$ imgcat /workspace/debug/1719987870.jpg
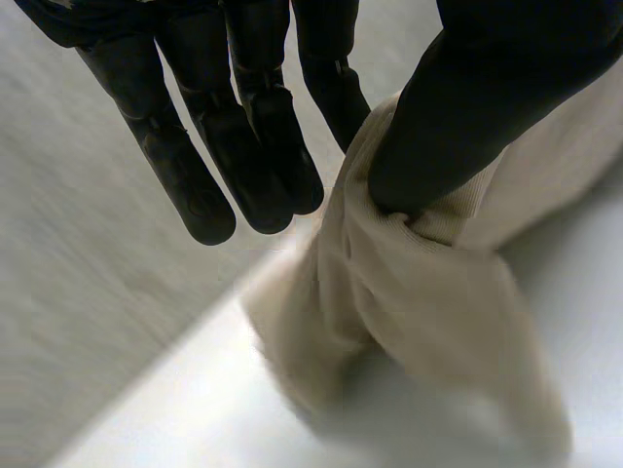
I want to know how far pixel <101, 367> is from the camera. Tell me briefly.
Looks like 530 millimeters.
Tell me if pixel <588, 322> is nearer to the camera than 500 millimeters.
Yep.
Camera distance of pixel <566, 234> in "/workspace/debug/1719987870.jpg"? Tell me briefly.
251 millimeters, roughly.
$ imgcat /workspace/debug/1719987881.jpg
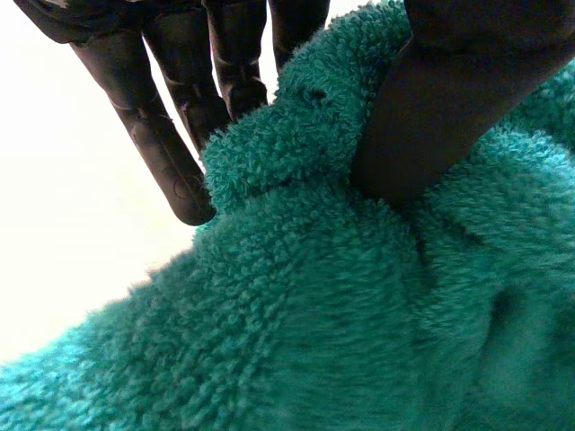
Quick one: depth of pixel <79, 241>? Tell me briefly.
Looks like 550 millimeters.
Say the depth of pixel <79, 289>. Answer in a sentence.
It's roughly 536 millimeters from the lens.
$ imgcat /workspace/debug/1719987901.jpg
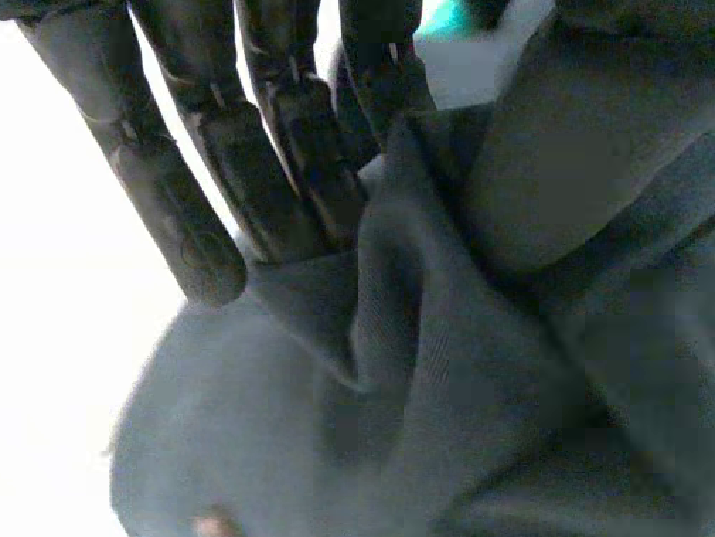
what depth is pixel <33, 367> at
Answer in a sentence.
Its depth is about 606 millimeters.
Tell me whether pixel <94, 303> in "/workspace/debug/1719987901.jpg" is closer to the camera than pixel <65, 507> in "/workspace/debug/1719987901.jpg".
Nope.
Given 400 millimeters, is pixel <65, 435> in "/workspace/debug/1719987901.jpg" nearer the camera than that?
Nope.
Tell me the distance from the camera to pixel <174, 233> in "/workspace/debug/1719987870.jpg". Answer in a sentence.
The depth is 607 millimeters.
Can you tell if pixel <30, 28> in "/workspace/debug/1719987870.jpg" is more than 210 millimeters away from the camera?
Yep.
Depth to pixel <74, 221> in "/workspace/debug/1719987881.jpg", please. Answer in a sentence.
It's roughly 552 millimeters from the lens.
